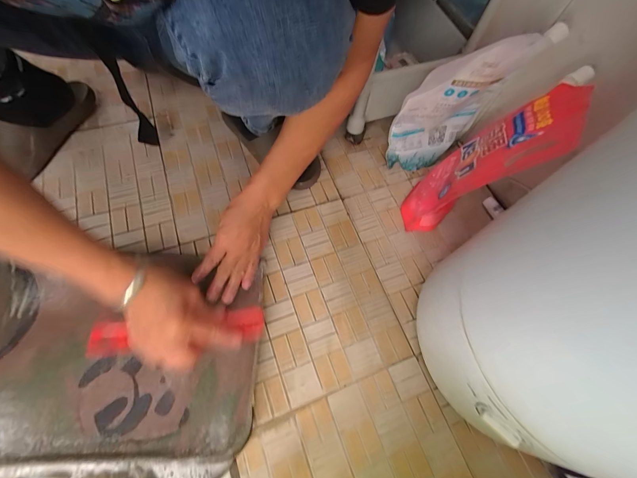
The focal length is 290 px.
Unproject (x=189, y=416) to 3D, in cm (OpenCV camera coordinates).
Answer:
(-16.7, 22.9, 37.1)

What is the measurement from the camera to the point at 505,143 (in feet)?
1.150

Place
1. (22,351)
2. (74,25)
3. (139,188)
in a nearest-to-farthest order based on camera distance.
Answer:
(74,25), (22,351), (139,188)

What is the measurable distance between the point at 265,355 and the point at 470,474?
31.0 centimetres

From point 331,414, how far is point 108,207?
48.2 cm

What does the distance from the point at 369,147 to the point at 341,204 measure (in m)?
0.143

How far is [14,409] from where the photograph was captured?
355 millimetres

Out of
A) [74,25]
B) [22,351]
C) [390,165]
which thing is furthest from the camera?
[390,165]

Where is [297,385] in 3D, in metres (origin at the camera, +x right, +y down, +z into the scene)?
(-0.029, 0.208, 0.408)

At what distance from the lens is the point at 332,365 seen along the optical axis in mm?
424

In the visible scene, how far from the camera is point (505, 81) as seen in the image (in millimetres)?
419

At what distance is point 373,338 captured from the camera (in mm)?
443

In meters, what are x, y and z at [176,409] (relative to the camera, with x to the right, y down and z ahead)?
(-0.184, 0.221, 0.373)

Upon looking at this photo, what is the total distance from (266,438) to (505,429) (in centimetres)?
28.2

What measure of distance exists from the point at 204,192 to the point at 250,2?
0.374 meters

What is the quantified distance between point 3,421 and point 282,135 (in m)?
0.498

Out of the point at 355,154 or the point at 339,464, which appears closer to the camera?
the point at 339,464

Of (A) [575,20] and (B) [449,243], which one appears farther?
(B) [449,243]

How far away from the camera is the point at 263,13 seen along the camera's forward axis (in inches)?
7.24

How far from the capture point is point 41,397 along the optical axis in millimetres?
366

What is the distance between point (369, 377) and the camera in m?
0.419

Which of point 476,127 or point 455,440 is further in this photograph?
point 476,127

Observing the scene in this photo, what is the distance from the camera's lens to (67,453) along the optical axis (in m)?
0.344
